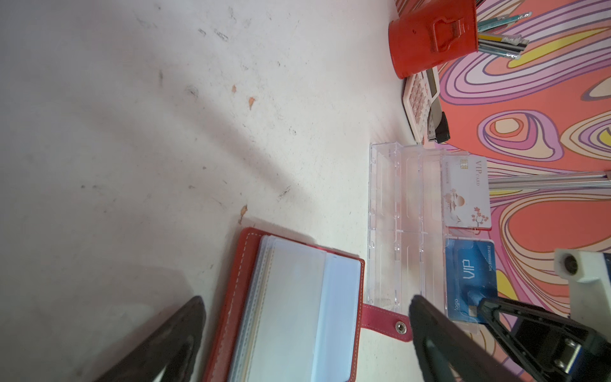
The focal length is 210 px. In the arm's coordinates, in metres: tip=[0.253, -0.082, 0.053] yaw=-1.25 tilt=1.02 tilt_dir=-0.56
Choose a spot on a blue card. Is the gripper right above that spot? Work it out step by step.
Blue card: pixel (469, 275)
Going straight down, the gripper lands at: (257, 294)
Error right in the image ≈ 0.250 m
Error up in the image ≈ -0.029 m (measured in the arm's xy plane; from this camera angle, the point appears above the landing spot)
Image right, in the arm's axes = (cos(yaw), sin(yaw)) = (cos(-1.25), sin(-1.25)) = (0.315, -0.949)
Image up, in the arm's axes = (-sin(yaw), cos(yaw)) = (0.949, 0.315)
Move = error right × image right + error up × image up = 0.250 × (0.315, -0.949) + (-0.029) × (0.949, 0.315) = (0.051, -0.246) m
Goal = tip + move = (0.253, -0.082) + (0.051, -0.246) = (0.304, -0.328) m
Length of the move = √(0.051² + (-0.246)²) = 0.251 m
Lined up (within 0.02 m)? 0.251 ≥ 0.02, so no
